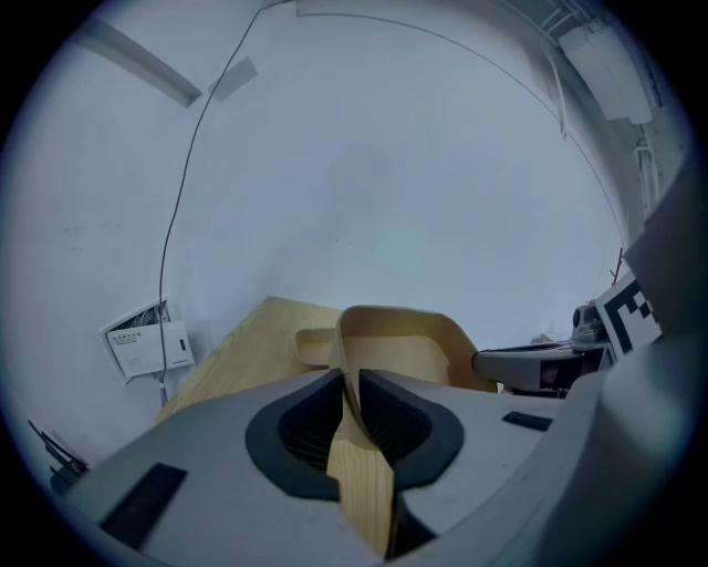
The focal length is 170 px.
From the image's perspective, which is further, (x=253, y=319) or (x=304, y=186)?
(x=304, y=186)

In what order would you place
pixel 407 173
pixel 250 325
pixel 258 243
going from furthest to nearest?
pixel 258 243 > pixel 407 173 > pixel 250 325

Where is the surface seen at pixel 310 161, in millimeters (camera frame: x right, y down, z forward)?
(-142, -396, 458)

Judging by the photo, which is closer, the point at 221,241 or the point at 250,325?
the point at 250,325

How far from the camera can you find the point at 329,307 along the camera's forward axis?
606 mm

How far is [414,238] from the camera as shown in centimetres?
54.6

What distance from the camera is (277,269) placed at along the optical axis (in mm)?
556

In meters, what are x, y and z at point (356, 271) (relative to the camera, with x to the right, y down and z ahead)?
(0.008, -0.041, 0.572)

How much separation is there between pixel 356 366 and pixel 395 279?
47.5 centimetres

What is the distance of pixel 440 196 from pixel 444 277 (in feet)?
0.968

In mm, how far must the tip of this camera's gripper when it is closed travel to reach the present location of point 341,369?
18

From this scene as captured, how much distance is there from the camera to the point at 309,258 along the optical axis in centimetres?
55.1

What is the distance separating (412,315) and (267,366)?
304mm

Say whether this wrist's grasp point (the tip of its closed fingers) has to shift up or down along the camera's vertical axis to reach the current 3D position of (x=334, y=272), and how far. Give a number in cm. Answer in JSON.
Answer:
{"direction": "up", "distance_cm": 9.1}

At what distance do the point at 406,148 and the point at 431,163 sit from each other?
0.100 metres

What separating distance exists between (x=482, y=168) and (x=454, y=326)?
2.242 feet

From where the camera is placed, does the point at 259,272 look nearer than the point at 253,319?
No

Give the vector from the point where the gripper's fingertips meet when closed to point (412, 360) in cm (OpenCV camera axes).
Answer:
(5.2, 2.7, 5.1)

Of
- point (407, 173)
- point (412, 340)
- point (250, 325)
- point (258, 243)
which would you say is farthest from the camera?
point (258, 243)

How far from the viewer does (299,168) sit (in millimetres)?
463

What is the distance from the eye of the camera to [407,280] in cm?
58.8

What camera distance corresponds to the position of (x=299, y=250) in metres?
0.542

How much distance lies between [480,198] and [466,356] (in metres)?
0.638

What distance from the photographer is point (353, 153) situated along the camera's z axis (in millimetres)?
458

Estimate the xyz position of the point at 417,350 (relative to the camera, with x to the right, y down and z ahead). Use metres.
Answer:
(0.070, 0.074, 0.172)

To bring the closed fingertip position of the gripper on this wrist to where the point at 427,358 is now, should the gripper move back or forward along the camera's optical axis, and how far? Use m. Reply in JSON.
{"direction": "forward", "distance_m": 0.060}

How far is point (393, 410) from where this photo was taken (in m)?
0.069
